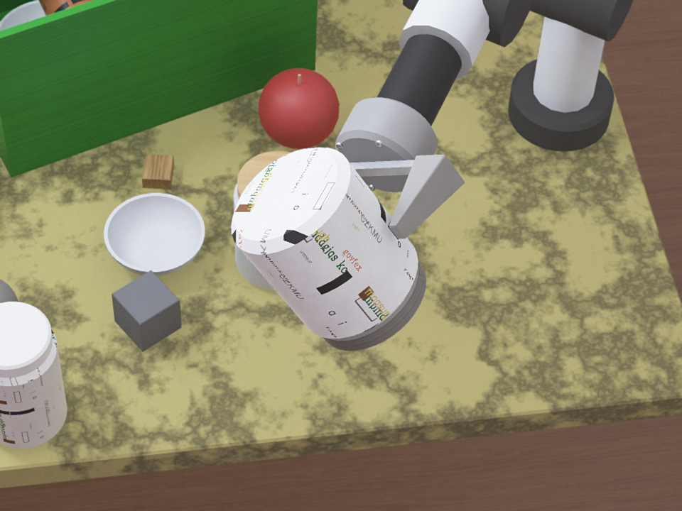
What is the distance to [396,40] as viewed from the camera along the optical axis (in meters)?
1.73

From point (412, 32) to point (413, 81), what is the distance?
0.05 metres

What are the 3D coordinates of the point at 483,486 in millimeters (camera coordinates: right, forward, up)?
(170, 2192, -276)

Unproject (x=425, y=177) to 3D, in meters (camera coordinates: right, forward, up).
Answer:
(0.053, 1.161, 0.049)

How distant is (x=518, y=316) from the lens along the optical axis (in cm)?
154.1

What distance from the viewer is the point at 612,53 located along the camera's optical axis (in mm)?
2637

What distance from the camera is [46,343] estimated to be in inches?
53.97

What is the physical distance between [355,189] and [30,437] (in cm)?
42.7

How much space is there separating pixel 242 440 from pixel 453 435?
0.568 ft

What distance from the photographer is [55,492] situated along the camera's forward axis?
2168 mm

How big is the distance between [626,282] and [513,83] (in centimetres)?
21.9

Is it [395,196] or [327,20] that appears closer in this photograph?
[395,196]

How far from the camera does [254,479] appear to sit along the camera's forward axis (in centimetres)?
218.7

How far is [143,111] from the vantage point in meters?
1.63

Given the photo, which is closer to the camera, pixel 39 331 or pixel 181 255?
pixel 39 331

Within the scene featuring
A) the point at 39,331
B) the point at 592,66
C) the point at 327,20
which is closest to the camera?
the point at 39,331

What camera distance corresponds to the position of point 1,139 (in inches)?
62.55
